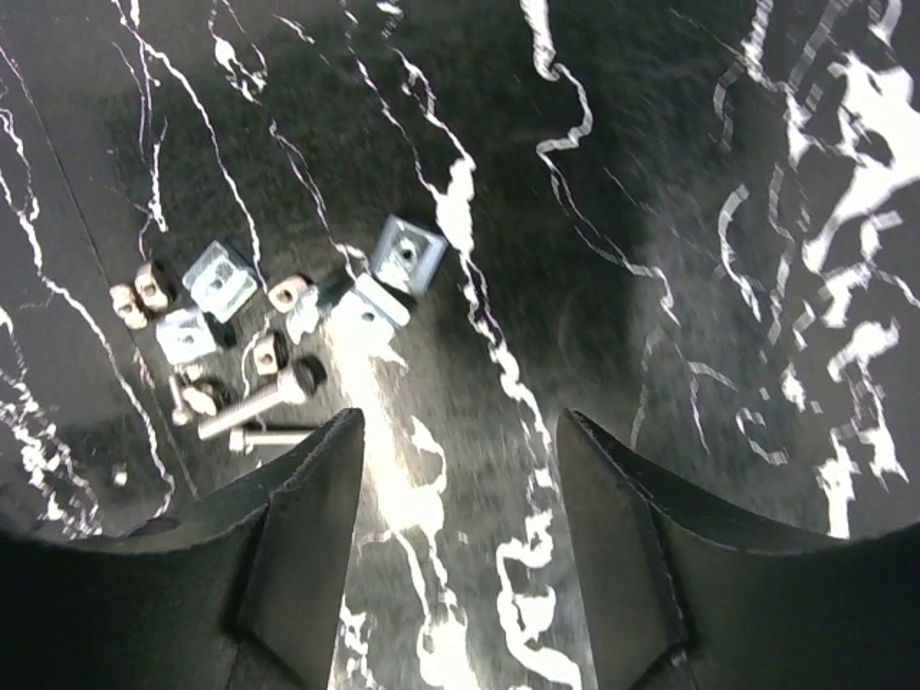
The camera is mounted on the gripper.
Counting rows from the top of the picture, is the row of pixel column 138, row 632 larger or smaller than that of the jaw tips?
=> The row number is larger for pixel column 138, row 632.
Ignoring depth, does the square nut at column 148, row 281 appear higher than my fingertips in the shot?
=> Yes.
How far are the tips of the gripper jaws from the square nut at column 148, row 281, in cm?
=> 12.1 centimetres, roughly.
